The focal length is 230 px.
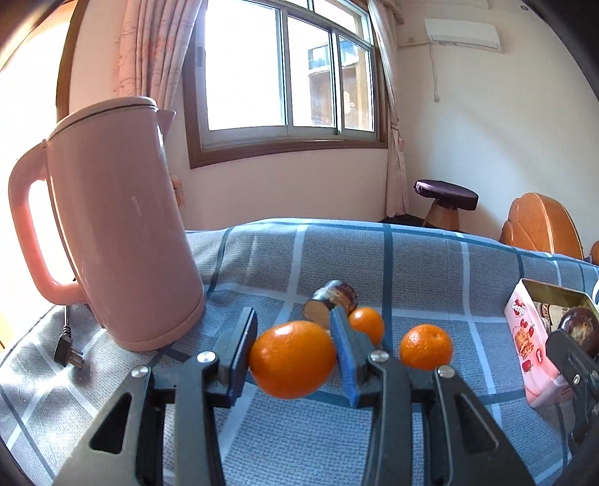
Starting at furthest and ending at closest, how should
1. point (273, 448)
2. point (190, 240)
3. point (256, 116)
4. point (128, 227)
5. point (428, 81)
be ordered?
1. point (428, 81)
2. point (256, 116)
3. point (190, 240)
4. point (128, 227)
5. point (273, 448)

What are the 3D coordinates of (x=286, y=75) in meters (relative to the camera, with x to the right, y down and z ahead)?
(-0.034, -1.040, 1.021)

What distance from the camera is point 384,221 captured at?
7.291 feet

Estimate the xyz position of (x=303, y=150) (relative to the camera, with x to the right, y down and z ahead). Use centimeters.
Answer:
(6.0, -61.8, 123.9)

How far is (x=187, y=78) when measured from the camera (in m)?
0.650

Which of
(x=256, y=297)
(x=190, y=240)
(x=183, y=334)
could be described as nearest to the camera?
(x=183, y=334)

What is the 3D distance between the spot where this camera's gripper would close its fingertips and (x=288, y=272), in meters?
0.128

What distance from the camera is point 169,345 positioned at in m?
0.193

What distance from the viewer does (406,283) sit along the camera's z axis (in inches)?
9.03

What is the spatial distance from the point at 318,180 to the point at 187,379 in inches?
57.63

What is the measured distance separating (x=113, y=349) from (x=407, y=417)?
0.266 m

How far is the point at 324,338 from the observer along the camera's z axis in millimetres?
96

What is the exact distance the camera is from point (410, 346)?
0.491 ft

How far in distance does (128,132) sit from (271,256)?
20.2 cm

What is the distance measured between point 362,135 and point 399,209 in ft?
2.944

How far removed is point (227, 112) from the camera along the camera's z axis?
93.8 centimetres

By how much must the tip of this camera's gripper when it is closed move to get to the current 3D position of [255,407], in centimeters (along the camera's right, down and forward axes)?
(-2.7, 7.6, 0.8)

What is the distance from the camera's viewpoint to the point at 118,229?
0.473 feet

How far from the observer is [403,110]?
1.844 meters

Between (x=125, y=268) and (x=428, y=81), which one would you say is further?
(x=428, y=81)

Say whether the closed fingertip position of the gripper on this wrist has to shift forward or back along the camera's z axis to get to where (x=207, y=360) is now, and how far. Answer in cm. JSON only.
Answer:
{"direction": "back", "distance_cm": 5.7}

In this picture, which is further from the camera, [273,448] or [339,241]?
[339,241]

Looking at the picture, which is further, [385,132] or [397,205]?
[397,205]

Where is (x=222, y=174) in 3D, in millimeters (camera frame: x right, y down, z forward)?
(-318, -367, 954)

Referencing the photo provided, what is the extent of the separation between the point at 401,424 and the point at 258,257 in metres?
0.241

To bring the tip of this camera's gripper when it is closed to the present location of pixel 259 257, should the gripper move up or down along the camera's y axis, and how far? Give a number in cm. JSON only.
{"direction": "up", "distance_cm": 3.3}

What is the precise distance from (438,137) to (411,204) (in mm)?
820
